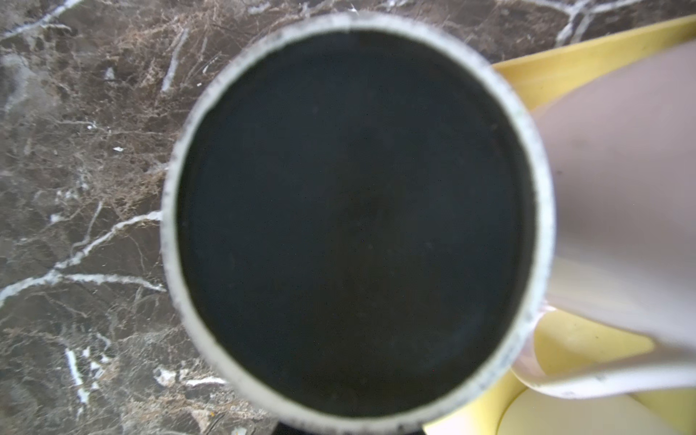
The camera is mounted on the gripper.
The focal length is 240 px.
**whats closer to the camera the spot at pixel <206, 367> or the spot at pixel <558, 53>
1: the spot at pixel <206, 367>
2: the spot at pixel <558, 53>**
2

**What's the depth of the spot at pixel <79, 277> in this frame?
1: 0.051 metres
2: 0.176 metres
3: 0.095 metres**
2

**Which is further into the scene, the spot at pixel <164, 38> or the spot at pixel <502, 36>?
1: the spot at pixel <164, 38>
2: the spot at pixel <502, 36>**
1

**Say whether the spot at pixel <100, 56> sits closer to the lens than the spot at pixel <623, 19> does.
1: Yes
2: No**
2

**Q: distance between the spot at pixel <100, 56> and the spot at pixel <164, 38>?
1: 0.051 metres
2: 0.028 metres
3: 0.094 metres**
1

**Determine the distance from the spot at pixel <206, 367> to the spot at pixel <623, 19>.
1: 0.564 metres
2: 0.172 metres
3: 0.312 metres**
3

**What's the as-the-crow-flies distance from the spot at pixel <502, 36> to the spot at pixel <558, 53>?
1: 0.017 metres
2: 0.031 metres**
2

